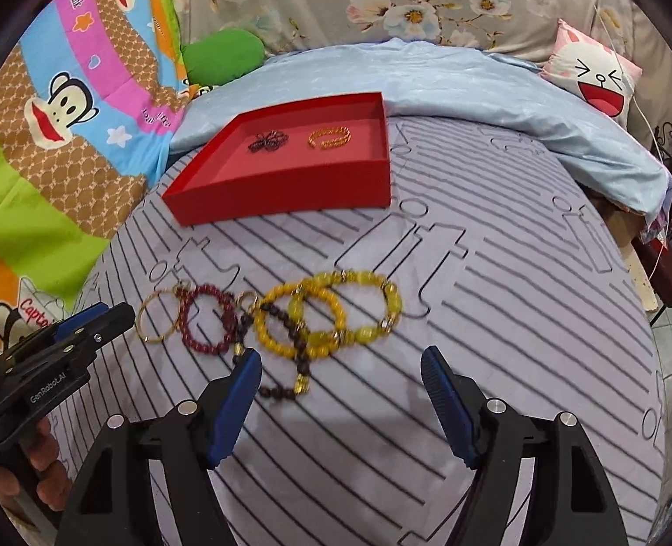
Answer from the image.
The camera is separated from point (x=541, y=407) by 0.11 meters.
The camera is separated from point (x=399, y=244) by 0.21 meters.
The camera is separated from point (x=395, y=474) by 0.11 meters.
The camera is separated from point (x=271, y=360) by 0.17 meters.
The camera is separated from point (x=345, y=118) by 0.38 meters.
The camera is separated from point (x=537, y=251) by 0.18 meters.
